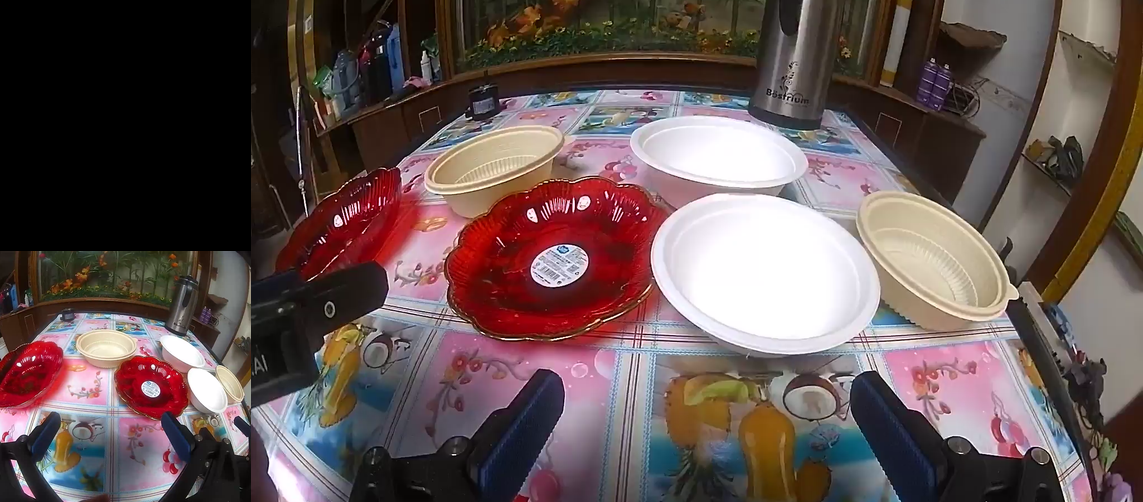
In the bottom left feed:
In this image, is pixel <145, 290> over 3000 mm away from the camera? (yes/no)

no

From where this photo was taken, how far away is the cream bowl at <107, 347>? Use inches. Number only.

13.2

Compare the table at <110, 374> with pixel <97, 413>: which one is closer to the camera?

pixel <97, 413>

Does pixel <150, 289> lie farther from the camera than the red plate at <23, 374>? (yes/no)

yes

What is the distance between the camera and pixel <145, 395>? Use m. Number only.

0.238

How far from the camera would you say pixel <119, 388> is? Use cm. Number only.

21.0

